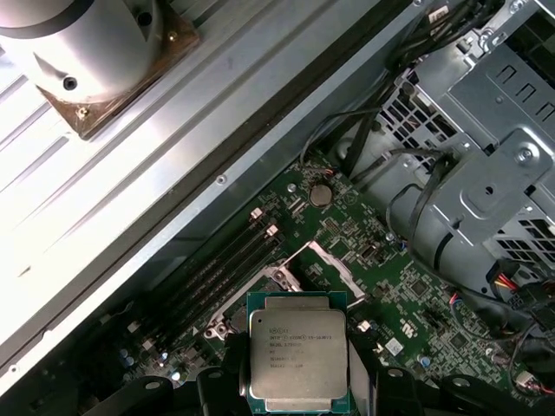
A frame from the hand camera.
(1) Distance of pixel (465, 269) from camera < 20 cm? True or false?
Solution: False.
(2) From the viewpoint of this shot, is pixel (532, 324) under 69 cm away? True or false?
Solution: True.
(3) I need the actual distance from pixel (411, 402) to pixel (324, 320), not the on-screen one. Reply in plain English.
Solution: They're about 5.7 cm apart.
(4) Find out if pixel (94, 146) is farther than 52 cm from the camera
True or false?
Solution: False.
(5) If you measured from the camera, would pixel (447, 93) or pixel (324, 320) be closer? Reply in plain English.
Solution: Closer: pixel (324, 320)
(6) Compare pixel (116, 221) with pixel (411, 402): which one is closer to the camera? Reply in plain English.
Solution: Pretty sure it's pixel (411, 402).
